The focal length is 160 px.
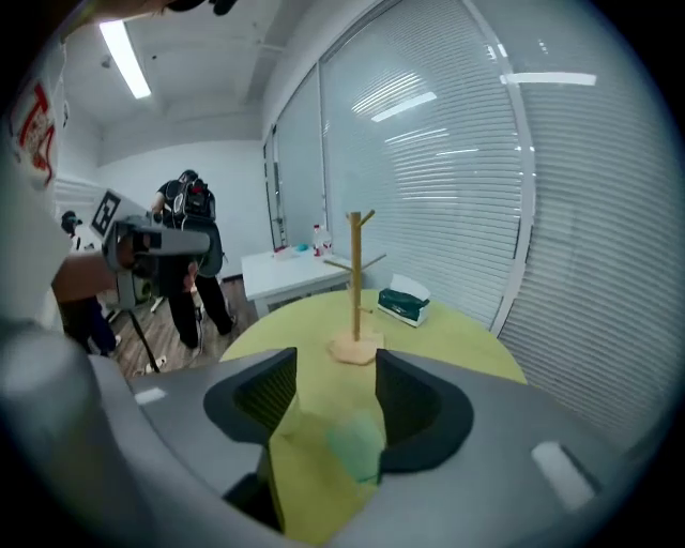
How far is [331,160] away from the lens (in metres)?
0.96

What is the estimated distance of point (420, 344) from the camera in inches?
15.66

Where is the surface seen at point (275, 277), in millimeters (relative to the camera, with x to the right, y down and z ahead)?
(-315, 33, 763)

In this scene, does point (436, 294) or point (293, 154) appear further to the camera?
point (293, 154)

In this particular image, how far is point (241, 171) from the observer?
2232mm

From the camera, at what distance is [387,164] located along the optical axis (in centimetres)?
64.7

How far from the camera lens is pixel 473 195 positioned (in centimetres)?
41.3

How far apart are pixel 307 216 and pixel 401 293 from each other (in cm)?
114.6

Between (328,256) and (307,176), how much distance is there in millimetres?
815

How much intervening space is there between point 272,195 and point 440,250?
2.48 m

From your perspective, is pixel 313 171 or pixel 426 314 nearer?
pixel 426 314

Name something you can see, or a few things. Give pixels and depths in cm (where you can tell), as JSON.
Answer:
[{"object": "bare wooden mug tree", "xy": [355, 288], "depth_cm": 36.2}, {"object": "pale green cup", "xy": [358, 447]}]

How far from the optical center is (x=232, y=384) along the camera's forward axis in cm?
4.8

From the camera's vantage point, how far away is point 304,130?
1104mm

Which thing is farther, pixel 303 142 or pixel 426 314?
pixel 303 142

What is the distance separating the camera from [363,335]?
1.417 ft

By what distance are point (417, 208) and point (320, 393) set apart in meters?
0.70

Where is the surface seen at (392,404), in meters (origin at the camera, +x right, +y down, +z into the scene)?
(0.030, 0.075, 0.074)
